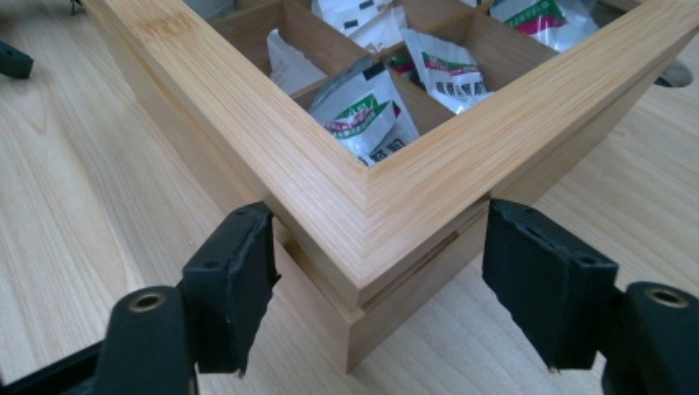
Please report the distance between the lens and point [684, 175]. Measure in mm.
The depth is 221 mm.
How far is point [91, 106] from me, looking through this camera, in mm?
Point [91, 106] sits about 244 mm away.
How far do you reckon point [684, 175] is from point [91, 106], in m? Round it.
roughly 0.39 m
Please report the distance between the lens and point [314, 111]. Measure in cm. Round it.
It's 14 cm away.
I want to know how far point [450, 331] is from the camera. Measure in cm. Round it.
It's roughly 16 cm from the lens.
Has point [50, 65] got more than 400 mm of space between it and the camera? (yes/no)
No.
